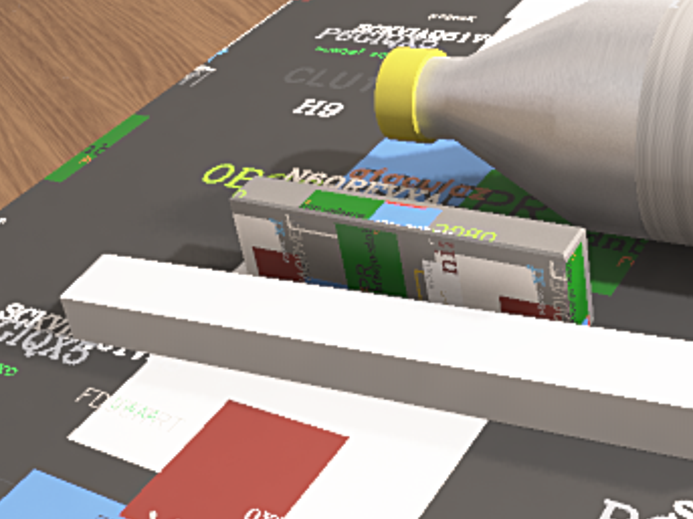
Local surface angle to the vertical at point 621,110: 32°
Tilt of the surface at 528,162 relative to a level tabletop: 87°
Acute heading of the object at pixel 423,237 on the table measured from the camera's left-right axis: 31°
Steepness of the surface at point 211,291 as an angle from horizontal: 0°
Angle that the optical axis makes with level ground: 33°
